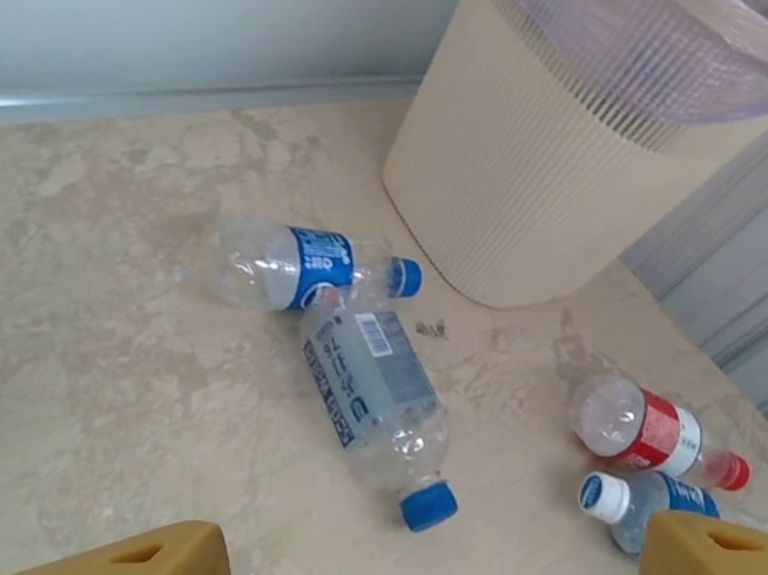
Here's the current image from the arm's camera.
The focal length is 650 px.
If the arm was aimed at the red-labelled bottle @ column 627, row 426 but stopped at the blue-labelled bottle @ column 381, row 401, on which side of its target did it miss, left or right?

Left

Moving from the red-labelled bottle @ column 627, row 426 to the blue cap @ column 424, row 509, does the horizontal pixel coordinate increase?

No

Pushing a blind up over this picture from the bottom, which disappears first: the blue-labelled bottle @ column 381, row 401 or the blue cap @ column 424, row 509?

The blue cap

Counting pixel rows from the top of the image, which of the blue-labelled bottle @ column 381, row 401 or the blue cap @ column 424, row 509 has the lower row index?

The blue-labelled bottle

